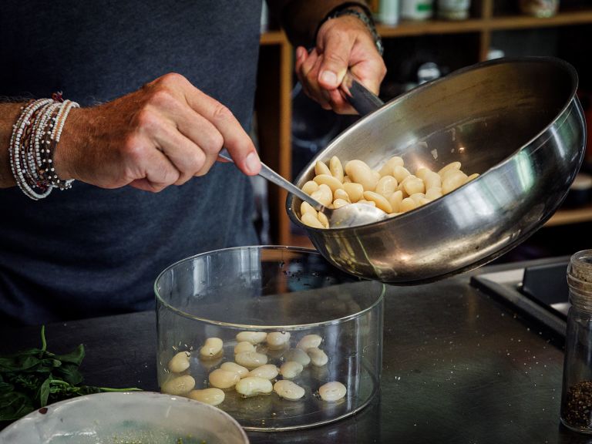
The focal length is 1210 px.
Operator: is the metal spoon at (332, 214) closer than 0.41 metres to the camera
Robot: No
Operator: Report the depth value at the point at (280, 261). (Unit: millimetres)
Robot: About 1022 millimetres
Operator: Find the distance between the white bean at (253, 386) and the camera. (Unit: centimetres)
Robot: About 90.0 centimetres
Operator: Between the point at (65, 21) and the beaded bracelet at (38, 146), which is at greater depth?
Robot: The point at (65, 21)
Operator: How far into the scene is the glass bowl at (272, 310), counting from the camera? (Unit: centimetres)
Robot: About 102.7 centimetres
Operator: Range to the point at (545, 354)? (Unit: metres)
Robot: About 1.010 metres
